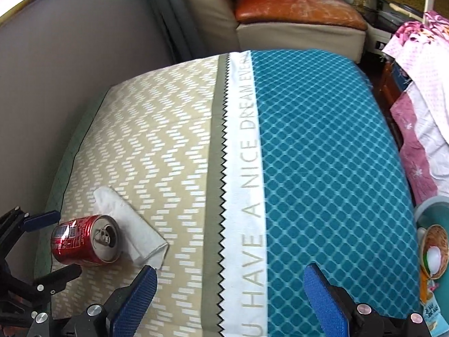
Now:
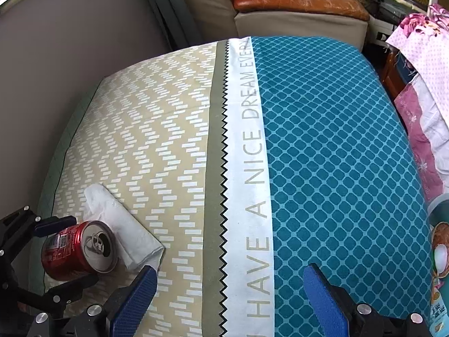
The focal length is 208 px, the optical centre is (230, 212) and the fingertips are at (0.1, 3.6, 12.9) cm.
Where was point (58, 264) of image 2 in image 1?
[68, 253]
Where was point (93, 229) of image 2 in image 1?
[101, 222]
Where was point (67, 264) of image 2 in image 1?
[76, 254]
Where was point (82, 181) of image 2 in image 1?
[91, 183]
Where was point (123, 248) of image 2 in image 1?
[130, 243]
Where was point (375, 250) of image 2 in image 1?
[361, 247]
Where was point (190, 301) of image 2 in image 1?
[190, 292]
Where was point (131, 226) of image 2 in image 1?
[138, 224]
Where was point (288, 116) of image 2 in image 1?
[282, 126]
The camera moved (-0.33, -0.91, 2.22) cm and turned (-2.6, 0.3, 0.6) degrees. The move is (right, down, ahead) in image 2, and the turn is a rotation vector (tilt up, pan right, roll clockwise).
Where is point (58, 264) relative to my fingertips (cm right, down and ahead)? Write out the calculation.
Match in image 1: (68, 253)
Lens distortion: too large to triangulate
Depth ≈ 15.7 cm
Right of the camera ≈ -17.9 cm
Down from the camera ≈ 5.4 cm
Offset = (right, down, depth) - fingertips = (-17.9, 5.4, 15.7) - (0.1, 3.6, 12.9) = (-18.0, 1.8, 2.8) cm
Between the fingers? no
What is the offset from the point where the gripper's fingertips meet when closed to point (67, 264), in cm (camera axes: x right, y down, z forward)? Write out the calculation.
Match in image 1: (76, 254)
Lens distortion: too large to triangulate
Depth ≈ 15.6 cm
Right of the camera ≈ -16.3 cm
Down from the camera ≈ 5.2 cm
Offset = (right, down, depth) - fingertips = (-16.3, 5.2, 15.6) - (0.1, 3.6, 12.9) = (-16.4, 1.6, 2.7) cm
Between the fingers? no
